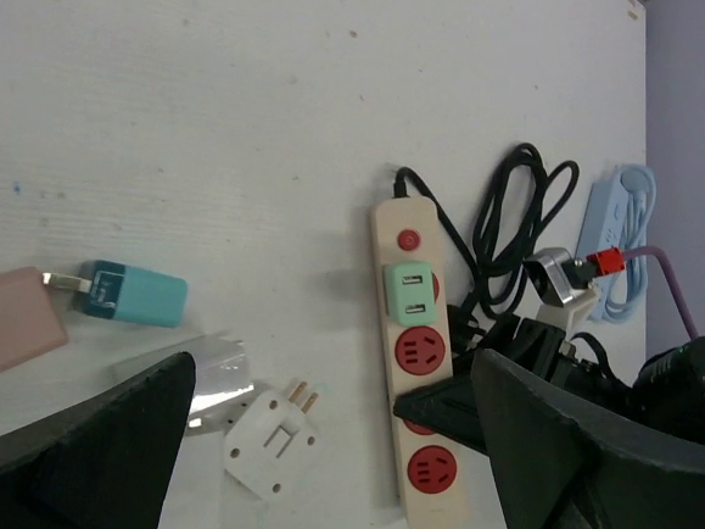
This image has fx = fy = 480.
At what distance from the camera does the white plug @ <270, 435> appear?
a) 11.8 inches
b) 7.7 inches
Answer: a
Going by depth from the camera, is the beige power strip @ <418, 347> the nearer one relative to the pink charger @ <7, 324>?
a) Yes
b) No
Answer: b
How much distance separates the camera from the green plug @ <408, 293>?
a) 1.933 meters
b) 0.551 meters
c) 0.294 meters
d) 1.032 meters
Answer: c
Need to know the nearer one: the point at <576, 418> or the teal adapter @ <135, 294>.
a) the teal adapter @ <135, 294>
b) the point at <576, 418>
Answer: b
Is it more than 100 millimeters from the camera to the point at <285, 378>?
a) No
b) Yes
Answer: b
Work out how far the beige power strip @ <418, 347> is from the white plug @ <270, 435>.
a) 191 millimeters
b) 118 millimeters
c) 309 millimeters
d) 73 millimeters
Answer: b
